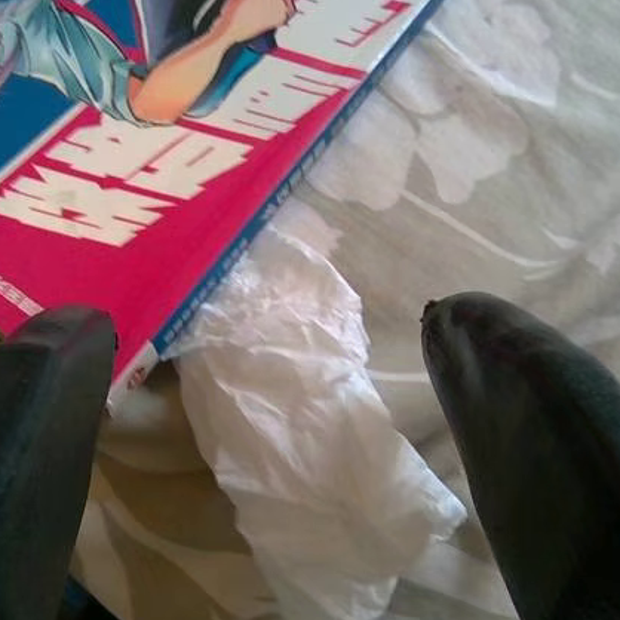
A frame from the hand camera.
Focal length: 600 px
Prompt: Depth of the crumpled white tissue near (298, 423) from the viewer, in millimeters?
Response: Depth: 122 mm.

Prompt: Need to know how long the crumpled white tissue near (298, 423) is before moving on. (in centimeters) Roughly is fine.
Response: 8 cm, roughly.

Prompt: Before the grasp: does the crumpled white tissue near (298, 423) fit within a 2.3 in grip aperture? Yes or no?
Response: yes

